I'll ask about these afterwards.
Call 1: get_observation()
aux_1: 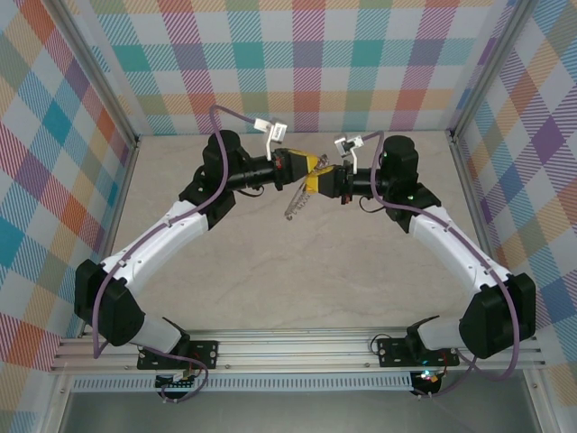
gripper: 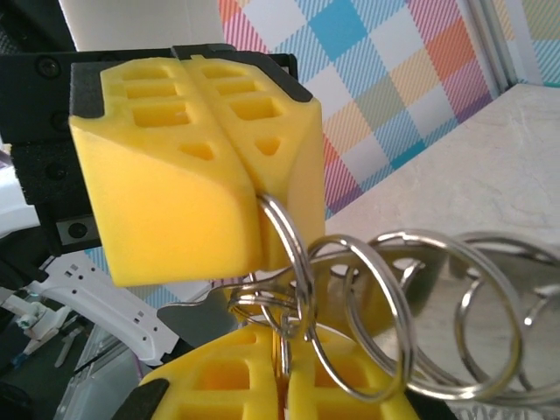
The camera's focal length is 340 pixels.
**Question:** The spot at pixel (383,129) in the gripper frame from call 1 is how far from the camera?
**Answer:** Around 0.753 m.

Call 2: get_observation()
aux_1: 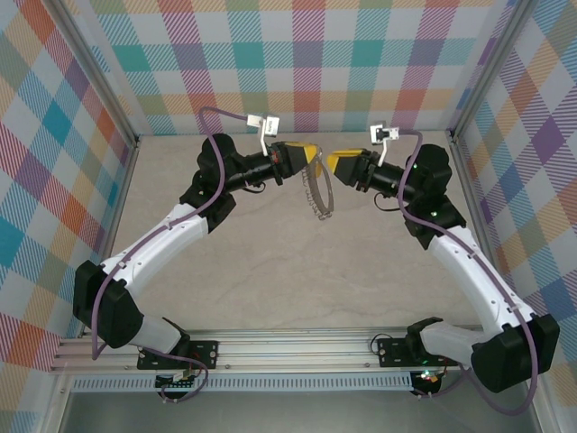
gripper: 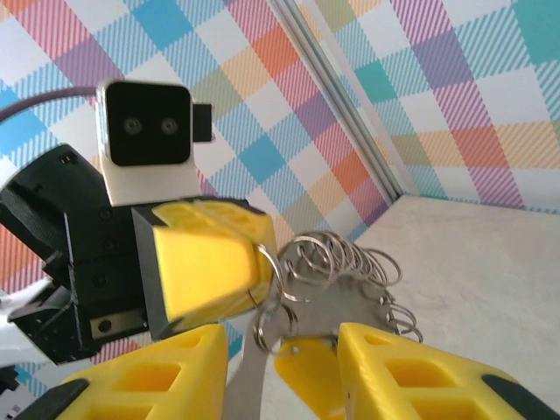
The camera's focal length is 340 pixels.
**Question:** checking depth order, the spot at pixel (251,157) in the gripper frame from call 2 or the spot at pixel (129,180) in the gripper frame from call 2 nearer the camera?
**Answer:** The spot at pixel (129,180) in the gripper frame from call 2.

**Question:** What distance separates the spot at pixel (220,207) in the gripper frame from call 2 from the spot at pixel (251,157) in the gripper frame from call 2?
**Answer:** Around 0.648 m.

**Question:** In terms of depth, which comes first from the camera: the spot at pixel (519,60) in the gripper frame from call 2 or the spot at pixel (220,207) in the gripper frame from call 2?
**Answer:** The spot at pixel (220,207) in the gripper frame from call 2.

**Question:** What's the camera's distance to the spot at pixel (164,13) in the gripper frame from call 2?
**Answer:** Around 0.691 m.

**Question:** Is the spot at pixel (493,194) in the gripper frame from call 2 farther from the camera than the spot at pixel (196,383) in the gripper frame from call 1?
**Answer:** Yes.

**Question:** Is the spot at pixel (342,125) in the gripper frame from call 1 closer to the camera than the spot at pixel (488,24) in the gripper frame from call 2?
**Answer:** No.

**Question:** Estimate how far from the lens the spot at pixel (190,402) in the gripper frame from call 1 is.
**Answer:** Around 0.059 m.

